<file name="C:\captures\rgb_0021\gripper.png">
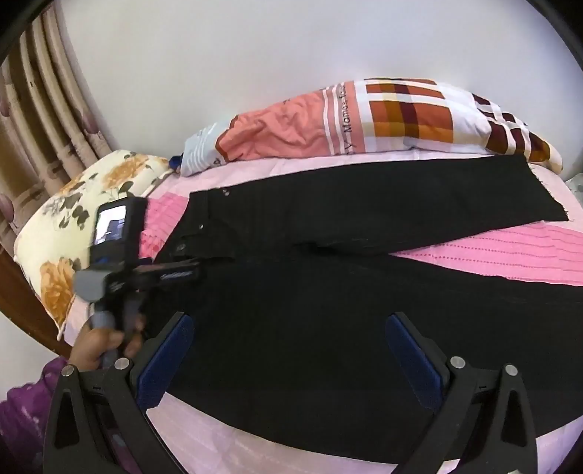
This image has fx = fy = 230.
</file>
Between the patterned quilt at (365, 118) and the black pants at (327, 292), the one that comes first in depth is the black pants.
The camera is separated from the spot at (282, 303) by 25 cm.
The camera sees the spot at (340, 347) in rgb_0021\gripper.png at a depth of 21 cm.
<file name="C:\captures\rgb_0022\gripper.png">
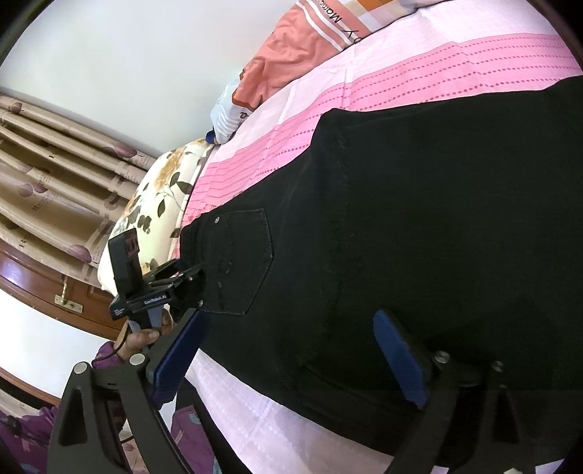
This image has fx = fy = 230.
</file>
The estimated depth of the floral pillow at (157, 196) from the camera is 64 cm.
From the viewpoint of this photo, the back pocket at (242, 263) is 23 cm away.
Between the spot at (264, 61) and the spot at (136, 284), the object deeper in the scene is the spot at (264, 61).
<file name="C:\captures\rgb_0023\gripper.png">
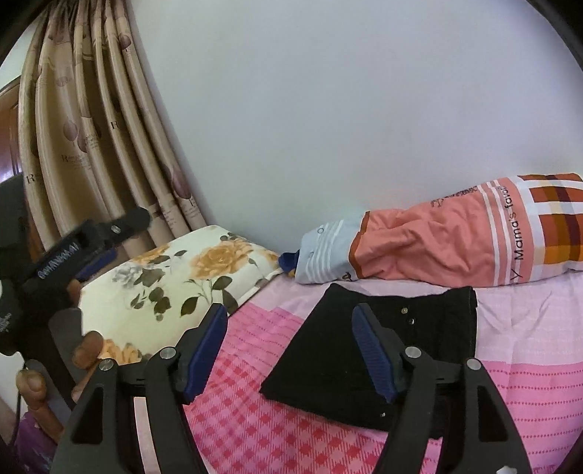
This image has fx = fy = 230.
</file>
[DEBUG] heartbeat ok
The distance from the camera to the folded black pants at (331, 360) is 27 cm.
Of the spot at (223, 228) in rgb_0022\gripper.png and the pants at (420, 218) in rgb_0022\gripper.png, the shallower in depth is the pants at (420, 218) in rgb_0022\gripper.png.
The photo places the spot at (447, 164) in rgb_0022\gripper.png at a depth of 10 cm.
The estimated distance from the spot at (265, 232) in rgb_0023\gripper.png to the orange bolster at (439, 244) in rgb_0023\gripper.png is 61 cm.
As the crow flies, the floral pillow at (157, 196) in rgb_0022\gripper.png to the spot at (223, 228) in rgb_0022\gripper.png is 52 cm.
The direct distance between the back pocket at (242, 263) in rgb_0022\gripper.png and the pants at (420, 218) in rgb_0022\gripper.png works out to 17 cm.
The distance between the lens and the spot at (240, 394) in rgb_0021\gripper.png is 20 cm.
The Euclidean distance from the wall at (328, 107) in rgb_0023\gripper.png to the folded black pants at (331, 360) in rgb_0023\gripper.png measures 51 cm.
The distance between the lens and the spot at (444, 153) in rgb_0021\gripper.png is 38 cm.
